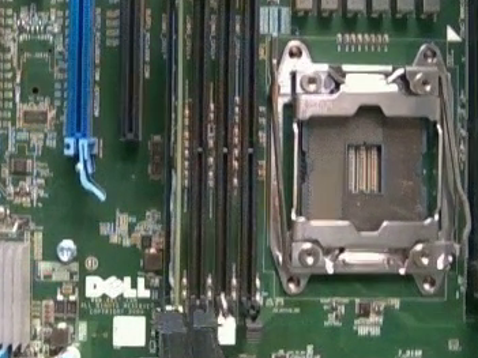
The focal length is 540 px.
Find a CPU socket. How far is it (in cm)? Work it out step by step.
Pixel: (358, 144)
Edges: (363, 66), (363, 274)
Span in the image = 274 - 66 = 208 px
Actual span ~ 8.5 cm
Depth = focal length * actual span / span in the image = 540 * 8.5 / 208 = 22.1 cm
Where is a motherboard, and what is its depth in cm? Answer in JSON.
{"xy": [207, 61], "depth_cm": 22.1}
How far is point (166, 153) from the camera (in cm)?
22.2
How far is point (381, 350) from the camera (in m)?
0.220
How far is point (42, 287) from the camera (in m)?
0.221
